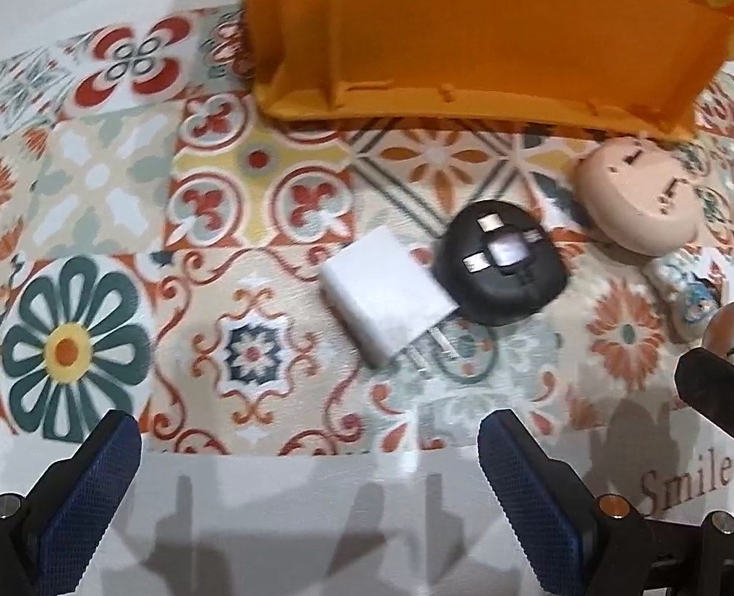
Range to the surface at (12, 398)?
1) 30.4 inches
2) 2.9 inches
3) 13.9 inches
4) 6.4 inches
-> 4
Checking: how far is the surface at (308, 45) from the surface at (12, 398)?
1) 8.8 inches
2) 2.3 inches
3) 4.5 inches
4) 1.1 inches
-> 1
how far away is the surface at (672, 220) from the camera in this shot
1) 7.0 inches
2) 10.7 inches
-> 1
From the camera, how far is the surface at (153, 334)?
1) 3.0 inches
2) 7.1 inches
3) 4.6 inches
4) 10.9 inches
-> 2
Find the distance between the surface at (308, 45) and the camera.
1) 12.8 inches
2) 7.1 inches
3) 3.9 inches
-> 2
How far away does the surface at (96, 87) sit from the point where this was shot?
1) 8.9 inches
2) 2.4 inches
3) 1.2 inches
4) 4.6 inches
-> 1
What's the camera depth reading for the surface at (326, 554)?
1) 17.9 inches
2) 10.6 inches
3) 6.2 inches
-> 3
